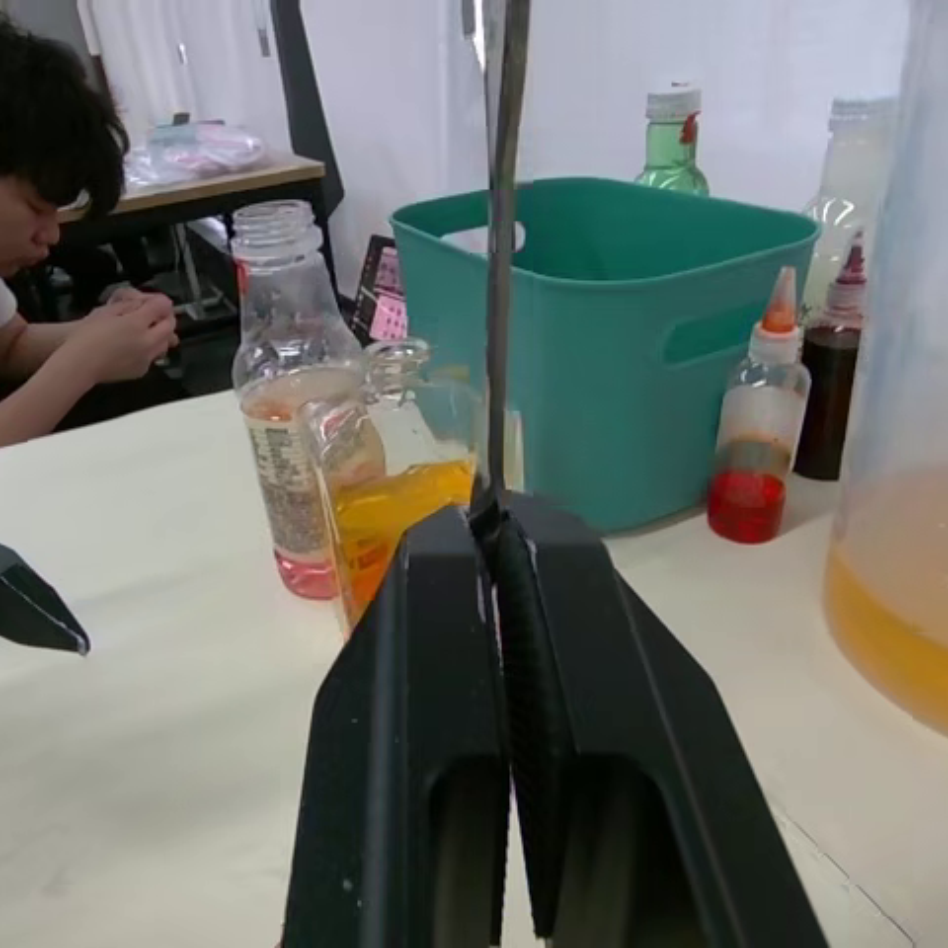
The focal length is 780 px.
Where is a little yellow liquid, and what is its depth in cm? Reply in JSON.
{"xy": [374, 512], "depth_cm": 34.4}
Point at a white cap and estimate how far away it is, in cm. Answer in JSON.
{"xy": [676, 99], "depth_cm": 60.3}
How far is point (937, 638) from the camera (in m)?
0.30
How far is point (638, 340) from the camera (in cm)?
38.3
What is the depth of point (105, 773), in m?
0.32
